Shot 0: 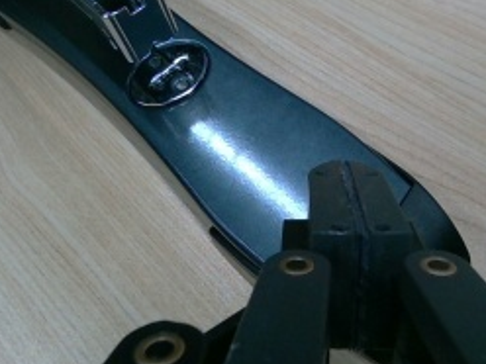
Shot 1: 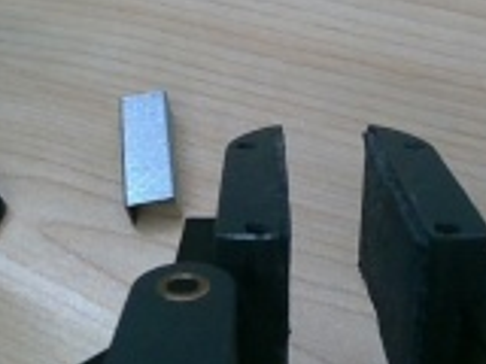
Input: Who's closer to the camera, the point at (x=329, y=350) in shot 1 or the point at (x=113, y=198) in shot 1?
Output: the point at (x=329, y=350) in shot 1
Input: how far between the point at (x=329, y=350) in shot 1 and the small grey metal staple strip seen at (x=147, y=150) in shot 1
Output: 66 mm
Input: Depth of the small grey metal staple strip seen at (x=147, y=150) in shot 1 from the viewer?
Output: 169 mm
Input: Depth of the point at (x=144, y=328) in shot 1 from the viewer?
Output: 64 mm
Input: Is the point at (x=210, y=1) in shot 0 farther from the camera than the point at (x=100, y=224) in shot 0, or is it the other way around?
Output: the point at (x=210, y=1) in shot 0
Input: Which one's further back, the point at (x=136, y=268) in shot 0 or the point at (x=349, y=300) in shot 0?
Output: the point at (x=136, y=268) in shot 0
